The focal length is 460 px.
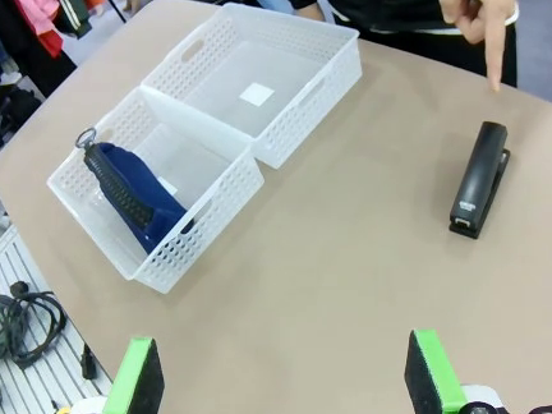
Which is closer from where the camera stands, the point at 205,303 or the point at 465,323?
the point at 465,323

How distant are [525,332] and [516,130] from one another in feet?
0.802

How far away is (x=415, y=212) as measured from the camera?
1.622 ft

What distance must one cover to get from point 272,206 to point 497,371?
0.325 metres

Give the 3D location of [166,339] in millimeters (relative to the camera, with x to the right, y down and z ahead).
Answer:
(-129, 156, 524)

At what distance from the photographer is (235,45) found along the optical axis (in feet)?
2.573

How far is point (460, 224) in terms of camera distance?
0.452 meters

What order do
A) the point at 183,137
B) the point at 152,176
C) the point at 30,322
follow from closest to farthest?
the point at 152,176 < the point at 183,137 < the point at 30,322

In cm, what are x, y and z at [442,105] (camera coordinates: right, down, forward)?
(21.2, -13.0, 55.8)

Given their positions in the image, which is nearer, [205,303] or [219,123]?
[205,303]

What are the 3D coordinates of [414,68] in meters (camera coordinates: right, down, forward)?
(0.193, -0.194, 0.609)

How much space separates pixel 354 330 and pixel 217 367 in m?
0.154

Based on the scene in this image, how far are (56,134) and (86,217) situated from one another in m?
0.352

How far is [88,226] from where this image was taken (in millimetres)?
582

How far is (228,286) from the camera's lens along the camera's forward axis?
1.749 feet

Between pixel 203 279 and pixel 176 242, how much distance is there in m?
0.060

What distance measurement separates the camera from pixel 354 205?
1.738ft

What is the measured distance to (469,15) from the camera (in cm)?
45.9

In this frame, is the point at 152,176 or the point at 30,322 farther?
the point at 30,322

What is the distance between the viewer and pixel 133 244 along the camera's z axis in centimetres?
62.4

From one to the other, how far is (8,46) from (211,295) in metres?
1.727

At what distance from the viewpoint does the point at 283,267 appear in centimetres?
51.9

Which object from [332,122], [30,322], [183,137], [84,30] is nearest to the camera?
[332,122]
